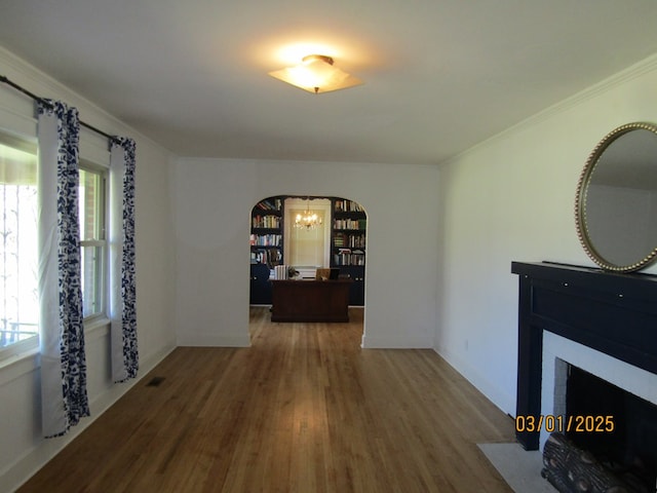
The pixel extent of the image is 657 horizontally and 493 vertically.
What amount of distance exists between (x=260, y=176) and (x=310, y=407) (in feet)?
9.87

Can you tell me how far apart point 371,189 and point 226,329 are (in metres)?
2.70

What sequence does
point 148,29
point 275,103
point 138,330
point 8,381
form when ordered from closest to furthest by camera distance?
point 148,29 → point 8,381 → point 275,103 → point 138,330

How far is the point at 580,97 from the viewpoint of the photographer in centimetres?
256

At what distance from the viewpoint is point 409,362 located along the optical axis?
15.5 ft

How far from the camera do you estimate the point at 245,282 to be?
5191 mm

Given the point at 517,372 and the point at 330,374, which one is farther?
the point at 330,374

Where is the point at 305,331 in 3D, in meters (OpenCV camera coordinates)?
(-0.37, 1.36, 6.20)

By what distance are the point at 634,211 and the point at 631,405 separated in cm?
114

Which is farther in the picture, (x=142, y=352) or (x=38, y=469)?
(x=142, y=352)

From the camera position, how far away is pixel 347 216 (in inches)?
345

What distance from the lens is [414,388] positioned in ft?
12.8

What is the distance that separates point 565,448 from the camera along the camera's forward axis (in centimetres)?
235

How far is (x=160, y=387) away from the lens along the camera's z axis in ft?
12.4

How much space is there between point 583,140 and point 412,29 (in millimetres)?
1555

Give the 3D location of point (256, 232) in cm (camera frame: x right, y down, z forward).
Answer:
(-161, -31, 861)

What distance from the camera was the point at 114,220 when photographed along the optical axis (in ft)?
11.0

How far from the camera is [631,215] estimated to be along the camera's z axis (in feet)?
6.91

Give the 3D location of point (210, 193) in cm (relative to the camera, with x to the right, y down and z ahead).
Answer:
(-155, -70, 511)

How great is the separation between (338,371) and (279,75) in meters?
3.22

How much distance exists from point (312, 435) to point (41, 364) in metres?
1.87

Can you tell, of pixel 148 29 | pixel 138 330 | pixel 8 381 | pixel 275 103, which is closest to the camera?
pixel 148 29

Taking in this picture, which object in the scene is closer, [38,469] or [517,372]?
[38,469]
